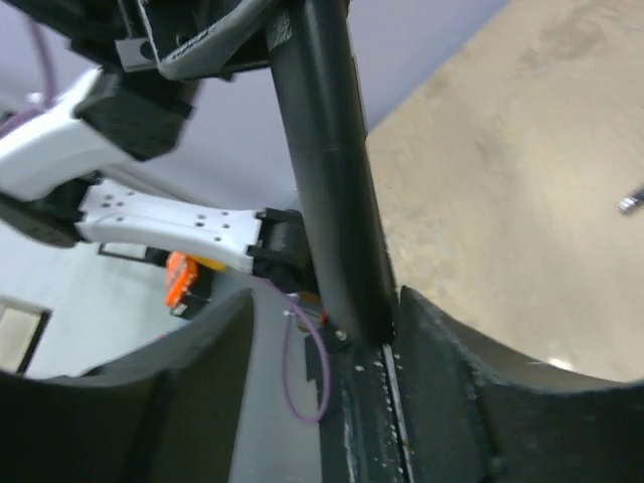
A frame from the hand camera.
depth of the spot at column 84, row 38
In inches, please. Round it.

9 inches

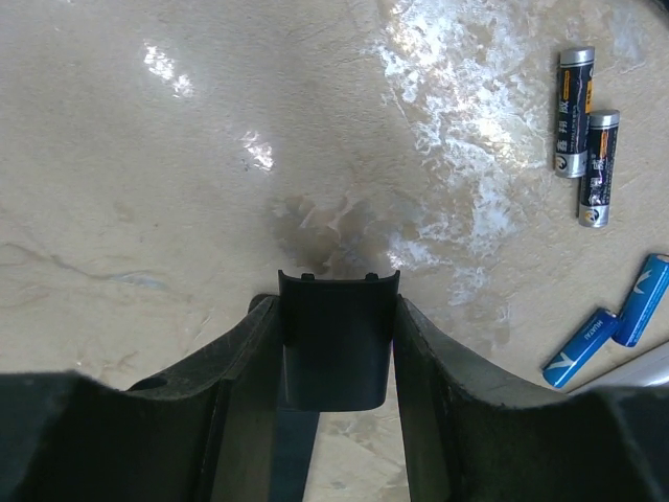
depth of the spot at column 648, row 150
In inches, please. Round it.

6 inches

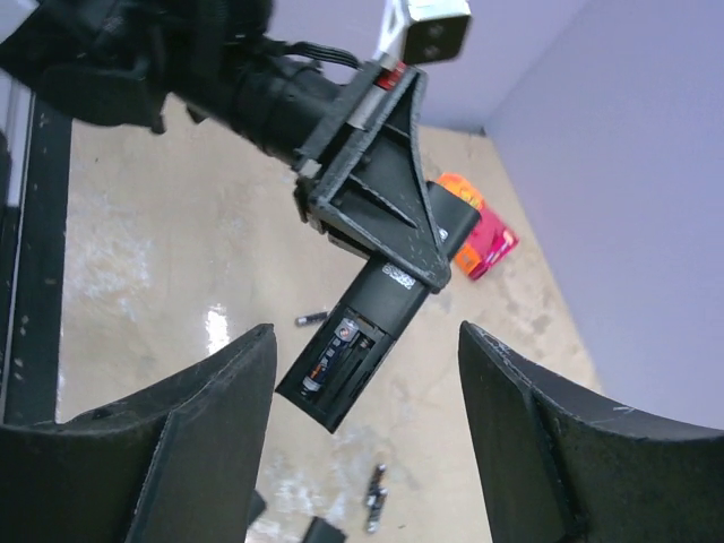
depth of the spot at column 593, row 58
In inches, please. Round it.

28 inches

